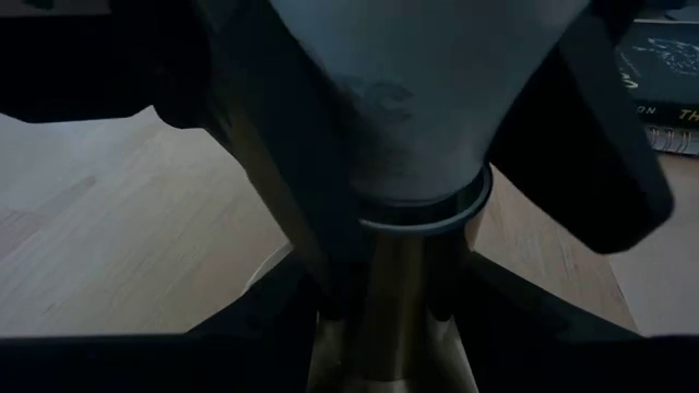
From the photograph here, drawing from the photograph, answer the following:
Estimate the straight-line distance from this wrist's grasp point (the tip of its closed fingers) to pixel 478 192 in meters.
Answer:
0.045

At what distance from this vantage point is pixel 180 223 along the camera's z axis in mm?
167

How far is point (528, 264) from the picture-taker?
0.489 ft

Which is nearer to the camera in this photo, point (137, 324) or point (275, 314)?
point (275, 314)

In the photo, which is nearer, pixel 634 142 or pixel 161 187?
pixel 634 142

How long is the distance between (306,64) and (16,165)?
0.238m

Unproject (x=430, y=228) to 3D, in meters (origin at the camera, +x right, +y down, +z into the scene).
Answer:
(0.015, 0.006, 0.070)

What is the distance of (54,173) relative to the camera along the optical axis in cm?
19.4

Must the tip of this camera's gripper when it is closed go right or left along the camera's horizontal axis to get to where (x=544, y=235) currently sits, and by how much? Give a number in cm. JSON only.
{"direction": "right", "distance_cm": 7.8}

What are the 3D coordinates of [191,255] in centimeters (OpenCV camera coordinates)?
(-7.0, 2.5, 15.3)

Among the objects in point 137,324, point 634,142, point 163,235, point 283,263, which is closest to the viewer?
point 634,142

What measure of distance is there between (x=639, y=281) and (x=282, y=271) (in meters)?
0.147

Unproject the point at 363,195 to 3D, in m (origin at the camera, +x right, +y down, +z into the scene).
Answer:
(0.002, -0.001, 0.069)

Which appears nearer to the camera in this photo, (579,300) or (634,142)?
(634,142)

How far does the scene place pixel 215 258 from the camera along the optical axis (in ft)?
0.504

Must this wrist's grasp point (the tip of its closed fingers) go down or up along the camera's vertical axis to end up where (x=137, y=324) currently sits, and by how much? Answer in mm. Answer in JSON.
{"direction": "down", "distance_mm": 27}

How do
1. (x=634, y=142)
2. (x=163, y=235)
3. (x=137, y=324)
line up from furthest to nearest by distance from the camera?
(x=163, y=235) > (x=137, y=324) > (x=634, y=142)

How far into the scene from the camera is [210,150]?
0.704 feet

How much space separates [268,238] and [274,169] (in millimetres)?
119

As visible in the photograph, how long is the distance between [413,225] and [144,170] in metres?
0.183

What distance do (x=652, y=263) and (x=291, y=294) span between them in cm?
16.1

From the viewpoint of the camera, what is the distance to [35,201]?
178 millimetres

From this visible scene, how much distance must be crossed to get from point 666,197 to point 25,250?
0.218 meters

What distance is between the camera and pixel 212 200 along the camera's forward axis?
180 millimetres

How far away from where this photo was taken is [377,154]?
6.3 centimetres

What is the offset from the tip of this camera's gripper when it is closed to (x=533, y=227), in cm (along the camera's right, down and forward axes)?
(7.5, -0.6, 5.5)

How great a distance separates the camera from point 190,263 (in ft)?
0.493
